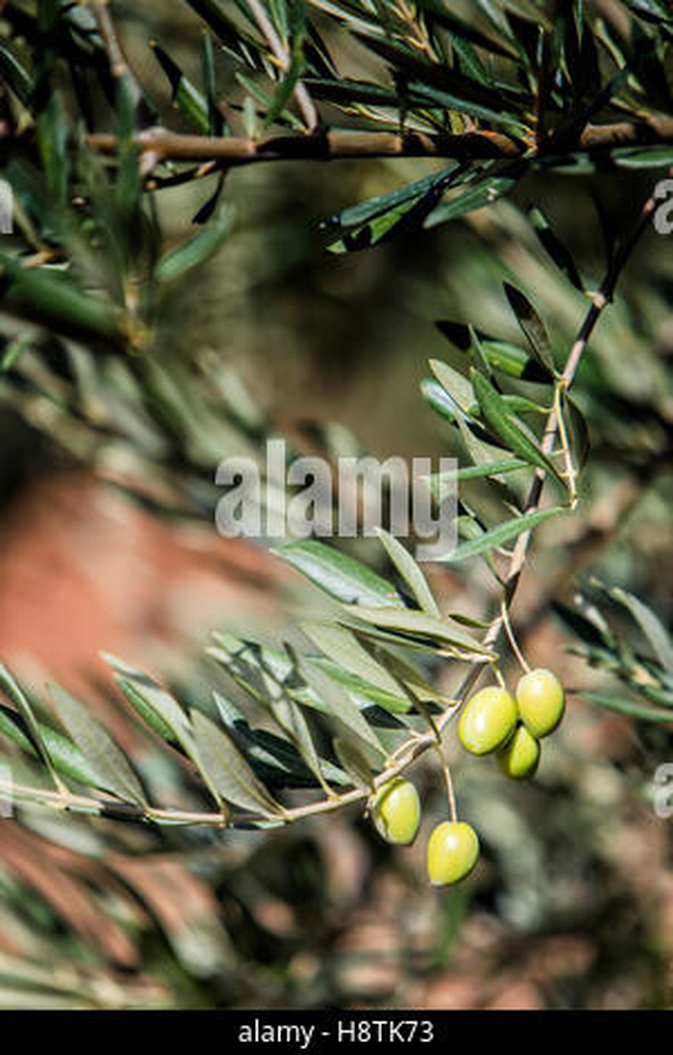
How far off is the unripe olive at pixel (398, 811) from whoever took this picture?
44.7 cm
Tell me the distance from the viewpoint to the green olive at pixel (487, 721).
44.0 cm
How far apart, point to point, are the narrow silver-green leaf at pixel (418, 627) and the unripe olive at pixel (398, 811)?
6.2 cm
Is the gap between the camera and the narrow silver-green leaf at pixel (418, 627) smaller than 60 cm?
yes
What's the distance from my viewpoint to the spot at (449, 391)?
46.5 cm
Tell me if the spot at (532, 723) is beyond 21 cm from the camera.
yes
